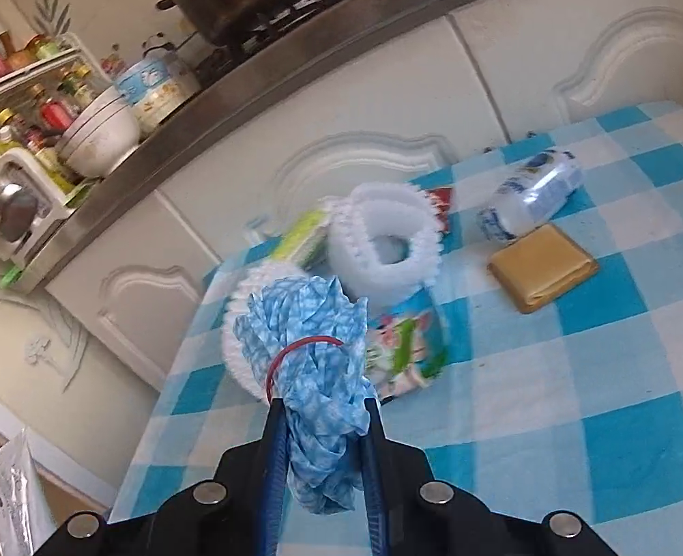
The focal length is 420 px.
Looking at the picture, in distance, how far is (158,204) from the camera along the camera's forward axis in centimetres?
53.7

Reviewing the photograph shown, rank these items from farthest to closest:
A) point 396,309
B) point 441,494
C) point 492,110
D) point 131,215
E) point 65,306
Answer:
point 65,306 → point 131,215 → point 492,110 → point 396,309 → point 441,494

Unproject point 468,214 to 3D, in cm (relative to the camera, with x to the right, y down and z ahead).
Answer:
(11.2, -5.7, 35.9)

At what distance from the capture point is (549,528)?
0.06 meters

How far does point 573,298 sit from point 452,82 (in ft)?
0.88

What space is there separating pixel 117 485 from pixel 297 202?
74.8cm

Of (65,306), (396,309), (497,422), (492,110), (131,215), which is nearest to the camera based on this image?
(497,422)

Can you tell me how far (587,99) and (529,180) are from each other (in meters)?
0.20

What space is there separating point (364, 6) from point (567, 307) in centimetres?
30.8

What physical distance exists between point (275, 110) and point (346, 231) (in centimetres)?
23.6

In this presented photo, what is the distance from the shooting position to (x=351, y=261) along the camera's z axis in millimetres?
270

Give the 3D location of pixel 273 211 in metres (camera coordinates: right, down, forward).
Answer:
(-0.086, -0.085, 0.524)

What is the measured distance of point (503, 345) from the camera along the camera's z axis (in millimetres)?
239

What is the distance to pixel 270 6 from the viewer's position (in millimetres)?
502

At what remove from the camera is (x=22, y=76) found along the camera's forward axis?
578mm

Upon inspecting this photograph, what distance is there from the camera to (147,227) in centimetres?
56.4

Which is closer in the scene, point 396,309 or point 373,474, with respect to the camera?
point 373,474

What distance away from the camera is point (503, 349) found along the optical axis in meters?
0.24

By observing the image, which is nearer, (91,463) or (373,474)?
(373,474)

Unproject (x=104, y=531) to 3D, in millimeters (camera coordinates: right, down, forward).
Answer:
(-46, 48, 61)

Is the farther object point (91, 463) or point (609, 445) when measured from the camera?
point (91, 463)

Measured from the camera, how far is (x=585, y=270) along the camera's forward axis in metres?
0.24

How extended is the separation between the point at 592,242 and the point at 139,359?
2.678ft
